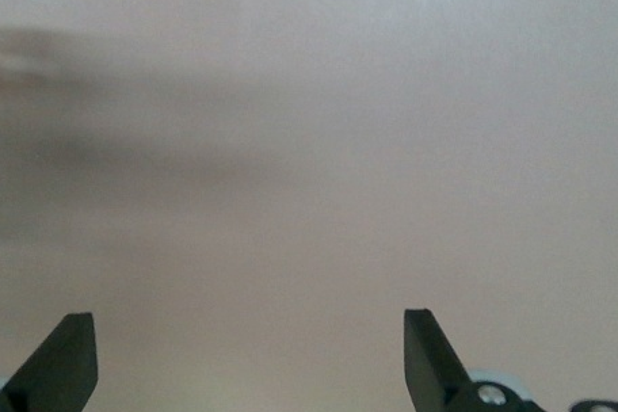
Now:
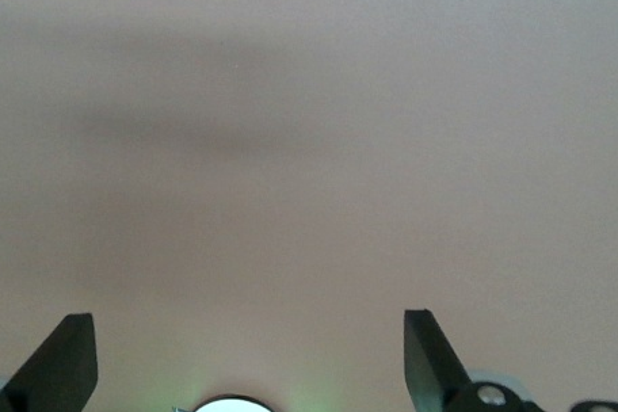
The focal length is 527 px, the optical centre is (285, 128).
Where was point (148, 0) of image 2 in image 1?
[174, 62]
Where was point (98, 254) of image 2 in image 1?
[116, 306]
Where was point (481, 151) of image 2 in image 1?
[488, 202]
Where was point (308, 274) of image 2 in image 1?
[323, 323]
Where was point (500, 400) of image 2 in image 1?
on the gripper
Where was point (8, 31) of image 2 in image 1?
[39, 90]
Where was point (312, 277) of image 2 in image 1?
[327, 326]
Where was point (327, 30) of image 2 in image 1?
[342, 90]
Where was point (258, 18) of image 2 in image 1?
[278, 79]
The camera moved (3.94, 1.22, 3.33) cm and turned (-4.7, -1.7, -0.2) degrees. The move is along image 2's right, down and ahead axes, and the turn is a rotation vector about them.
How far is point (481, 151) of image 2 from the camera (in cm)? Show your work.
Same point in image 1: (488, 202)
Lens distortion: small
Without the rotation = (488, 202) rotated by (4.7, 1.7, 0.2) degrees = (504, 160)
Disparity in x = 504 - 481 = 23 px
Pixels from centre = 504 - 285 = 219 px
Depth = (focal length * move right - pixels from centre * move ahead) / disparity = (527 * 3.94 - 219 * 3.33) / 23 = (2076.38 - 729.27) / 23 = 1347.11 / 23 = 58.6 cm
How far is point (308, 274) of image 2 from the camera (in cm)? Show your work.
Same point in image 1: (323, 323)
Lens distortion: small
Without the rotation = (323, 323) rotated by (4.7, 1.7, 0.2) degrees = (337, 276)
Disparity in x = 337 - 308 = 29 px
Pixels from centre = 337 - 285 = 52 px
Depth = (focal length * move right - pixels from centre * move ahead) / disparity = (527 * 3.94 - 52 * 3.33) / 29 = (2076.38 - 173.16) / 29 = 1903.22 / 29 = 65.6 cm
